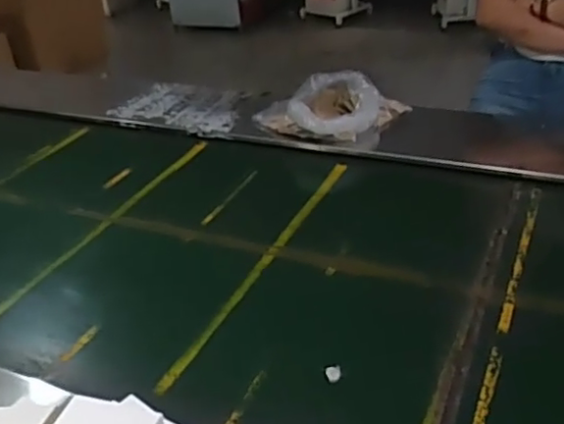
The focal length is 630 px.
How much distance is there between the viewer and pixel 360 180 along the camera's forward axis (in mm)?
1255

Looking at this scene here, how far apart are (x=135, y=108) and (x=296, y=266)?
797 mm

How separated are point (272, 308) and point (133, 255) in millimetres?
309

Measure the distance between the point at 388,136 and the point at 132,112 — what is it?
71.8 cm

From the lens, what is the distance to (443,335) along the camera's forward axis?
34.95 inches

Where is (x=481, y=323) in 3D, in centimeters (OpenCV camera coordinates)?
(28.6, 16.0, 90.2)

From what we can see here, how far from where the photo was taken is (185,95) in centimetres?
172.0

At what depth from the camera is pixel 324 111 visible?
4.881 ft

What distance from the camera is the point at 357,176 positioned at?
1.27m

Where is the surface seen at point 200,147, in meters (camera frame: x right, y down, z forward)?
(-0.189, -0.149, 1.460)

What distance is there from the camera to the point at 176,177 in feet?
4.59

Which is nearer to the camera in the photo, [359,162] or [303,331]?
[303,331]

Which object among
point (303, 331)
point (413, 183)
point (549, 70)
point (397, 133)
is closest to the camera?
point (303, 331)

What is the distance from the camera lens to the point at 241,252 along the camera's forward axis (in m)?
1.10

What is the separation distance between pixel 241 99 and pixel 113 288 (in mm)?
730

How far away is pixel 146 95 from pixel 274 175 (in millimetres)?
522

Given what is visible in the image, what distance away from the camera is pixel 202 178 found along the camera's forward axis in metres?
1.39

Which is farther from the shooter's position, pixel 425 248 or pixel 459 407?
pixel 425 248

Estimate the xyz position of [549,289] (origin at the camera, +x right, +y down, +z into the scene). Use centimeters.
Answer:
(57.2, 16.4, 133.9)

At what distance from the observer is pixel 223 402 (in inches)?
31.99

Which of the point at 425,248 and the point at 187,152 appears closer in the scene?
the point at 425,248

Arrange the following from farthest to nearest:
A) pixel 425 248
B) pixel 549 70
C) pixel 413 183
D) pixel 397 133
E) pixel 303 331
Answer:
pixel 397 133
pixel 549 70
pixel 413 183
pixel 425 248
pixel 303 331

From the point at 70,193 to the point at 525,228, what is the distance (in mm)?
889
